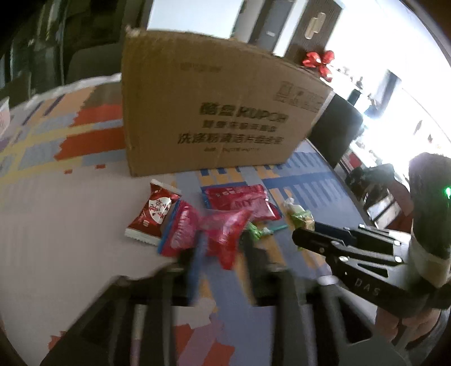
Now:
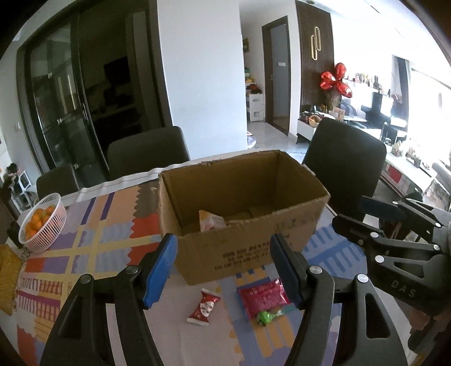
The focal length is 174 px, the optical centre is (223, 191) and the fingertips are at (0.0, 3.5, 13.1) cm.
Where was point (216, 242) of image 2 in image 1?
[204, 65]
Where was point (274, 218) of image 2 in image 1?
[285, 69]
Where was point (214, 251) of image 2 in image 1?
[194, 88]
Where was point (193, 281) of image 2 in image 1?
[138, 166]
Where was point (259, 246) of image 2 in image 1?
[251, 114]
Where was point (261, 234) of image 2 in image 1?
[262, 90]
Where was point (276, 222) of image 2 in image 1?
[285, 78]
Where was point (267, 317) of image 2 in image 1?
[254, 233]
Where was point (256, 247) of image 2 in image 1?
[247, 113]
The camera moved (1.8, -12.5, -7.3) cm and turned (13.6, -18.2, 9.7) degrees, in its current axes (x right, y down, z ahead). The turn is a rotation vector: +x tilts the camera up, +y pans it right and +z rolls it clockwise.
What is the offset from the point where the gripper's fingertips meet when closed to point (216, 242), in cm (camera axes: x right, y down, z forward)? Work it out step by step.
In image 1: (204, 65)
Lens distortion: too large to triangulate
Depth: about 19.7 cm
Right of the camera: about -0.9 cm
Down from the camera: about 5.9 cm
From the fingertips = (right, down, depth) - fingertips = (-0.9, 5.9, 19.7) - (0.0, 3.5, 13.1) = (-0.9, 2.4, 6.6) cm
Is that point where the fingertips would close? no
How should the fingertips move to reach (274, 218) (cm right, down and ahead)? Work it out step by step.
In image 1: (285, 69)
Lens distortion: too large to triangulate
Depth: about 19.8 cm
Right of the camera: about 6.1 cm
Down from the camera: about 3.2 cm
From the fingertips = (right, down, depth) - fingertips = (6.1, 3.2, 19.8) - (0.0, 3.5, 13.1) = (6.1, -0.3, 6.7) cm
Is that point where the fingertips would close? no
